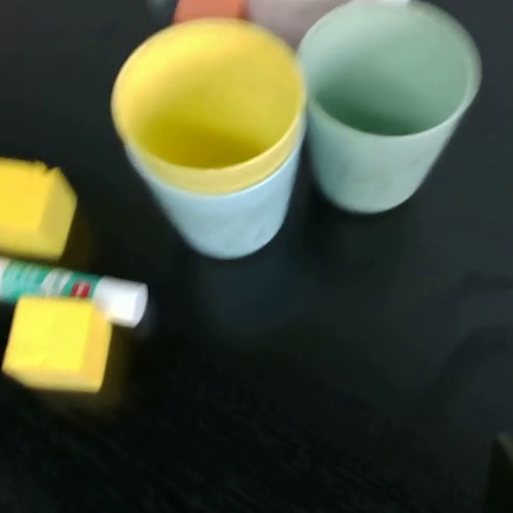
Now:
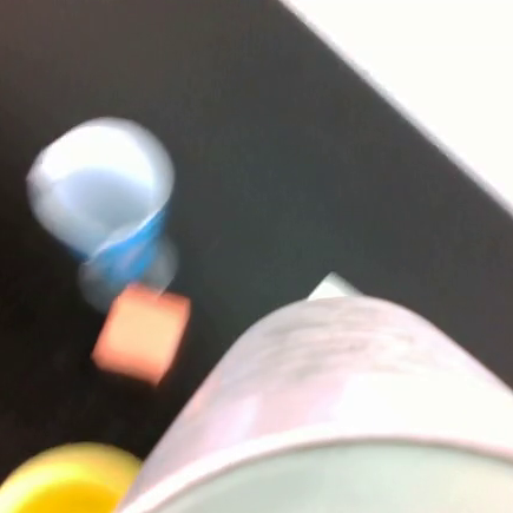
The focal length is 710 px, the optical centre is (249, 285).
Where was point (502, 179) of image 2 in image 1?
out of view
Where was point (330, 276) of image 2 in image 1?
out of view
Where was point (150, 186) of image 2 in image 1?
out of view
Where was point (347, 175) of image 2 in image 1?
out of view
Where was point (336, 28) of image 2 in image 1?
out of view
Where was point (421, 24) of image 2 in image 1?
out of view
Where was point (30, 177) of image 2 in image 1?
out of view
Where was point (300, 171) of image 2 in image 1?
out of view
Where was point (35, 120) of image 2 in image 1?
out of view
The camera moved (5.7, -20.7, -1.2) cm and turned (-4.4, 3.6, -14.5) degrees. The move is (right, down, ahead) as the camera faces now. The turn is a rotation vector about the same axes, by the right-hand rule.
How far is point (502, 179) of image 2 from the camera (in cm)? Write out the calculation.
In image 1: out of view, so can't triangulate
Depth by eye ≈ 47.0 cm
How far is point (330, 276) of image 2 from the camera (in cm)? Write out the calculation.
In image 1: out of view, so can't triangulate
Depth by eye ≈ 44.0 cm
